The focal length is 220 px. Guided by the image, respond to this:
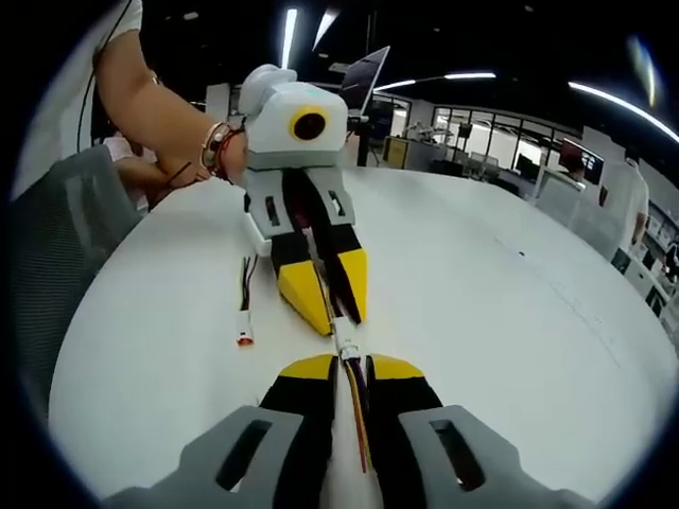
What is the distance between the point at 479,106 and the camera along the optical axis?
421.0 cm

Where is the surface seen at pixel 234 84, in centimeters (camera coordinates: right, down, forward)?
(-313.3, -488.0, 426.8)

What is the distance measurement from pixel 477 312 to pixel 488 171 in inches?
203.18

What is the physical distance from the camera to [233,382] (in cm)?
10.4

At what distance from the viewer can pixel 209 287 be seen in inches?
6.48

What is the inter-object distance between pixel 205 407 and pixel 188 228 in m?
0.243

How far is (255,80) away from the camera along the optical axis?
116 millimetres

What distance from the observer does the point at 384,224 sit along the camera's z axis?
299 mm

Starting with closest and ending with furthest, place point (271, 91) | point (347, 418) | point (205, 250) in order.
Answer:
point (347, 418), point (271, 91), point (205, 250)

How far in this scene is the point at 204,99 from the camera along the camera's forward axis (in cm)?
429.6

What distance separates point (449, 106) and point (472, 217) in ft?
22.711

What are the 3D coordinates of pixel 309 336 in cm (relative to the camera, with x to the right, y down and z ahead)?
(-2.5, 5.1, 14.0)

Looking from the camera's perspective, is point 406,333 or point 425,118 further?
point 425,118

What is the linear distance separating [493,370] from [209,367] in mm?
189

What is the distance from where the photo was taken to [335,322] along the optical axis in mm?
144

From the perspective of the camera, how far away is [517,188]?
10.349ft

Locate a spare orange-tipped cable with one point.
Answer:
(246, 333)

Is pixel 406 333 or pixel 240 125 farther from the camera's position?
pixel 240 125
